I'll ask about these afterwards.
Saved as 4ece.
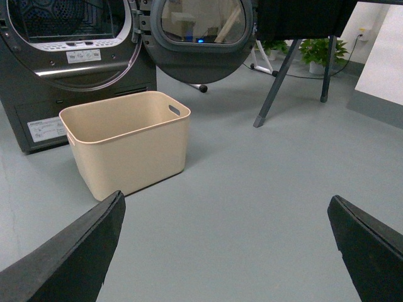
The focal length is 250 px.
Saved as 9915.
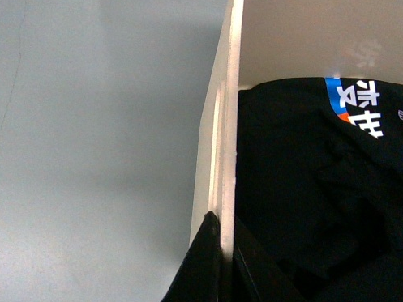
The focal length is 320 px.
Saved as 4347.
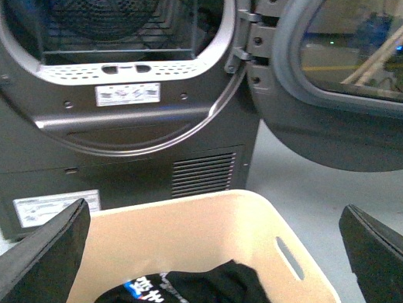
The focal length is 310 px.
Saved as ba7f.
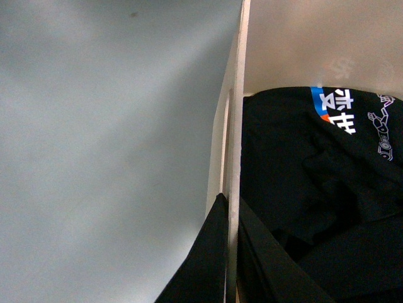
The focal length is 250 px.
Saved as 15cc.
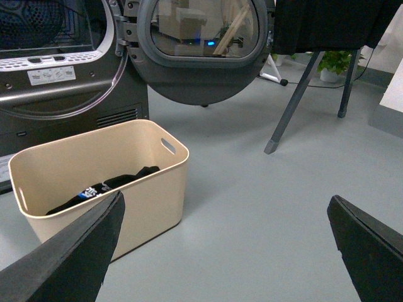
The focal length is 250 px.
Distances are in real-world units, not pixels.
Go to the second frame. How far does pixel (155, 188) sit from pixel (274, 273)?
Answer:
10.7 inches.
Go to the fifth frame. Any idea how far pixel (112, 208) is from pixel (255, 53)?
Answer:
37.2 inches.
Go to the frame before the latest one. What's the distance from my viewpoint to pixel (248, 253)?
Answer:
2.8 inches.
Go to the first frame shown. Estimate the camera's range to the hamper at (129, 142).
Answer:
28.6 inches.
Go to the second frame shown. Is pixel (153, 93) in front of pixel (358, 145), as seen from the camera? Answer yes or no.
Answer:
No.
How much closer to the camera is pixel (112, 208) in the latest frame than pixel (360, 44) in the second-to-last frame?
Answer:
5.3 inches.
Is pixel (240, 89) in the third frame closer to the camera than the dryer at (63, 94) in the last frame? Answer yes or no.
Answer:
Yes.
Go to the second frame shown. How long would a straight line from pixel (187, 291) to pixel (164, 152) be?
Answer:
11.2 inches.
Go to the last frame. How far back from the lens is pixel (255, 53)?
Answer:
36.1 inches.
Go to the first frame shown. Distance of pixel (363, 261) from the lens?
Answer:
3.2 inches.
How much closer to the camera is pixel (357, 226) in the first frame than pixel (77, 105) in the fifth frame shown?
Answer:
28.7 inches.
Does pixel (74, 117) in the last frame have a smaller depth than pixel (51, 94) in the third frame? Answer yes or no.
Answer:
No.
